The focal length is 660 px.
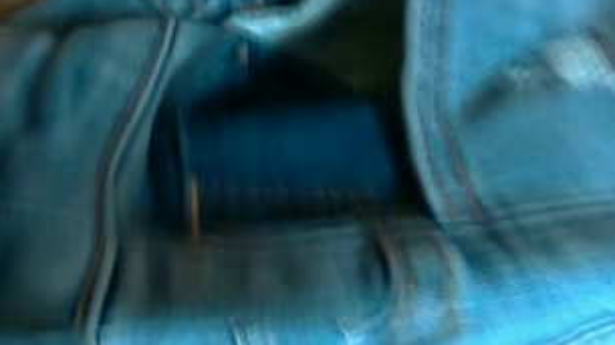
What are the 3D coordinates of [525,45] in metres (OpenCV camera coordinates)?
(0.063, -0.037, 0.203)

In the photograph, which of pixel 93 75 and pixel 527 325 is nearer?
pixel 93 75

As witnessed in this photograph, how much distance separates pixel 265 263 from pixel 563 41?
111 mm

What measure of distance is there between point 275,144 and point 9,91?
76 millimetres

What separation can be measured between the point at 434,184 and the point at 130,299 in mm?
99

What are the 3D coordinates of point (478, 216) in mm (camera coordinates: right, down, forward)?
(54, 14, 216)

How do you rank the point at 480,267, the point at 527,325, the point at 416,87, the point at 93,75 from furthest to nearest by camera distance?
the point at 527,325 → the point at 480,267 → the point at 416,87 → the point at 93,75

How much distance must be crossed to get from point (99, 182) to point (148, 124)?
0.02 metres

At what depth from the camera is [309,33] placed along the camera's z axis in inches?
7.46

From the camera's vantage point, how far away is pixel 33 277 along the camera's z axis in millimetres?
178

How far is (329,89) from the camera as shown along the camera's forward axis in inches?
7.73

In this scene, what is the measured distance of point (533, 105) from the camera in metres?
0.21

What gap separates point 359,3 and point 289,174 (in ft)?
0.17

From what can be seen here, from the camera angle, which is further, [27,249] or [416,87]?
[416,87]

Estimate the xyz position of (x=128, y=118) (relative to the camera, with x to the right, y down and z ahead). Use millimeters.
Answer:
(-50, -15, 177)

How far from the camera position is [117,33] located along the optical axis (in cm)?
17.2

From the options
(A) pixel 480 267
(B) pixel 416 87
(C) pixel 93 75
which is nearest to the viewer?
(C) pixel 93 75

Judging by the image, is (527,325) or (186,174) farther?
(527,325)

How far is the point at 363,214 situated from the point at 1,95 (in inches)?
4.38

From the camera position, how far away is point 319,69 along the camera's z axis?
194mm

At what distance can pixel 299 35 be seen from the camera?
18.9 centimetres

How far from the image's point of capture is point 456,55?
0.652 feet

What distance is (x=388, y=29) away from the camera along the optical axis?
0.631 ft
